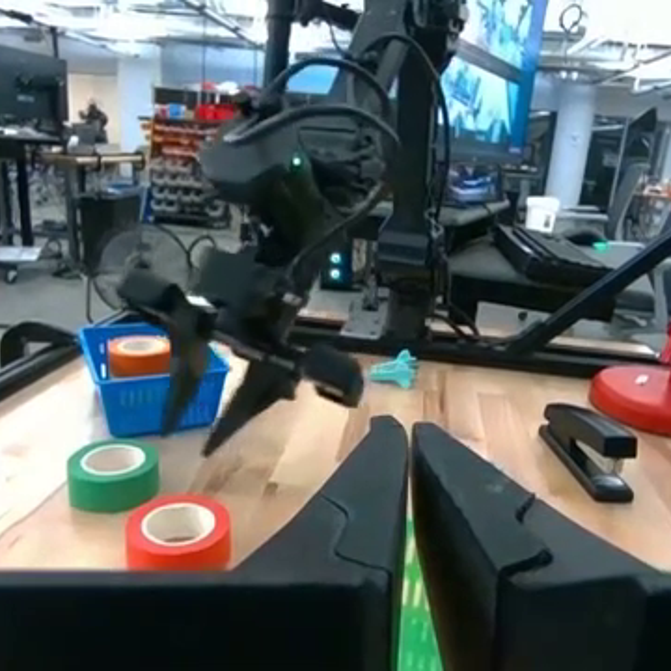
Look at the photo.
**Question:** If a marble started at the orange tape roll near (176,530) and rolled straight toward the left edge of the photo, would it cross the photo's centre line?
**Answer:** no

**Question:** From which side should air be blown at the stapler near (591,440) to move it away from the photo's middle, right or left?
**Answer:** left

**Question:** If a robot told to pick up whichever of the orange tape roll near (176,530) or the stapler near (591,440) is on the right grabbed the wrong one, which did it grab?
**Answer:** the orange tape roll

